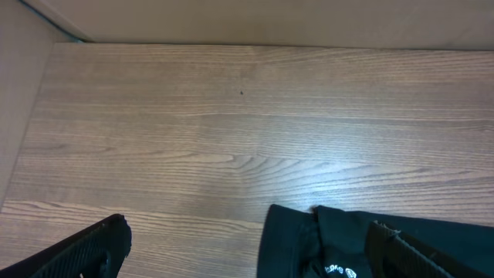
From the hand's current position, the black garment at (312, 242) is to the right.
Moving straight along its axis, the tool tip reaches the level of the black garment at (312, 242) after 24.2 centimeters.
